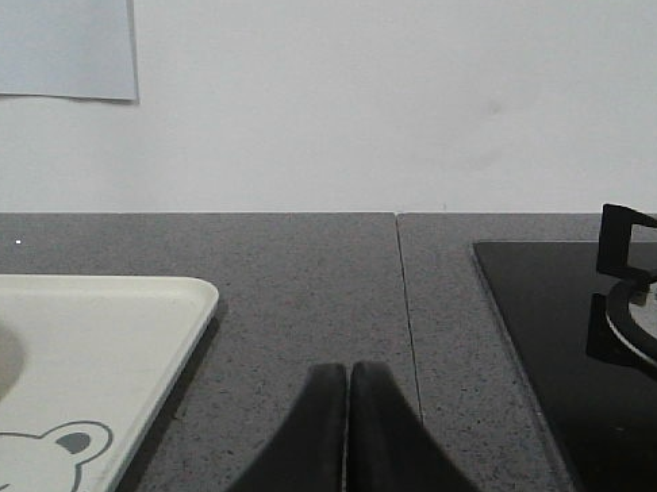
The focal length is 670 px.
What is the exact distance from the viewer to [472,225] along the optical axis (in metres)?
0.636

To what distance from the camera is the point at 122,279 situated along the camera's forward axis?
19.08 inches

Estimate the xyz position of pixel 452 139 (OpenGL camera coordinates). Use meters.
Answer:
(0.121, 0.104, -0.650)

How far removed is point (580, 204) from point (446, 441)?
0.431 m

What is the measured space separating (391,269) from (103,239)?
10.48 inches

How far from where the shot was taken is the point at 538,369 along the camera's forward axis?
0.366 metres

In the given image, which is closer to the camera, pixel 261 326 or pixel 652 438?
pixel 652 438

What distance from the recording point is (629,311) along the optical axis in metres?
0.416

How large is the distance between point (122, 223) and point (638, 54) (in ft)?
1.682

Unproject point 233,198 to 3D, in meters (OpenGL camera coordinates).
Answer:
(-0.095, 0.048, -0.672)

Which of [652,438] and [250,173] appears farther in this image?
[250,173]

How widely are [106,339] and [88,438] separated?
0.105 m

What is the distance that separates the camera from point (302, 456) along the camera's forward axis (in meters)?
0.084

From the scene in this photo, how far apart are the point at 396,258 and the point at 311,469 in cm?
47.7

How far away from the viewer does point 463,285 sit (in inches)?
19.62

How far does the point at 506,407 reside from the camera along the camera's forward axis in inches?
13.44

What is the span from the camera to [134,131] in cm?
64.9

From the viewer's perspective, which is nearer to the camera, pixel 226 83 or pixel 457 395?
pixel 457 395

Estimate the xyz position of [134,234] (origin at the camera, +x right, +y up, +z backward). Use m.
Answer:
(-0.178, 0.010, -0.622)

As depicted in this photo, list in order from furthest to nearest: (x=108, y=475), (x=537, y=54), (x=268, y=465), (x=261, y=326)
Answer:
(x=537, y=54)
(x=261, y=326)
(x=108, y=475)
(x=268, y=465)

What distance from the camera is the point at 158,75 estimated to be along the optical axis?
63.1 centimetres

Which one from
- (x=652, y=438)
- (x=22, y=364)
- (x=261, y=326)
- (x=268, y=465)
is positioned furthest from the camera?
(x=261, y=326)

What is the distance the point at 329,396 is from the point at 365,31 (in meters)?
0.562
